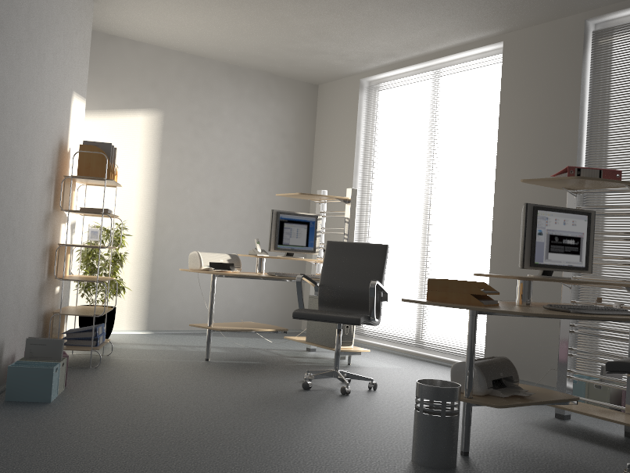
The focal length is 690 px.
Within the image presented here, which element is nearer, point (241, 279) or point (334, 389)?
point (334, 389)

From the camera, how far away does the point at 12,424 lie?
3.38 m

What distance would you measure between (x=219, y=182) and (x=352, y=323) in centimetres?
351

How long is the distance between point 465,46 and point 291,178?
104 inches

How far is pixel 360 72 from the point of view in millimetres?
7688

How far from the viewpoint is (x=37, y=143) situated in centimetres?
450

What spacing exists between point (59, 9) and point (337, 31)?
2537 mm

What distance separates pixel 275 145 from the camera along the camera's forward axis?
8.06 meters

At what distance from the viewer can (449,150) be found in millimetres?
6681

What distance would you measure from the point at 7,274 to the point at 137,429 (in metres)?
1.32

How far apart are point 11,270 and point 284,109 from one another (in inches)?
181

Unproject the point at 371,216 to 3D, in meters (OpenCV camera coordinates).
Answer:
(0.61, -0.21, 7.51)

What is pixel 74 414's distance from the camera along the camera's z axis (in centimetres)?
365

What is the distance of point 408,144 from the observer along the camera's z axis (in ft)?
23.9

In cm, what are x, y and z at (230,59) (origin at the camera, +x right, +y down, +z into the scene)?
(-91, -193, 751)

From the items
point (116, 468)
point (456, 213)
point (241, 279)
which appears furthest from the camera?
point (241, 279)

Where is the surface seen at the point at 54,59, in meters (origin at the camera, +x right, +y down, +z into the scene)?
(-1.80, -1.22, 4.76)

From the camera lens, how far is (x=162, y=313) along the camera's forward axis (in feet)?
23.9

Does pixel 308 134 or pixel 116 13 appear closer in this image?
pixel 116 13

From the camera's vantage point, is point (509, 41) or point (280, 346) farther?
point (280, 346)

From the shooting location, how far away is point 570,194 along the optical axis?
447 cm

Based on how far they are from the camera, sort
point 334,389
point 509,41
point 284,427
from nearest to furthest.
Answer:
1. point 284,427
2. point 334,389
3. point 509,41

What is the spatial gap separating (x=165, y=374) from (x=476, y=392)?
242cm
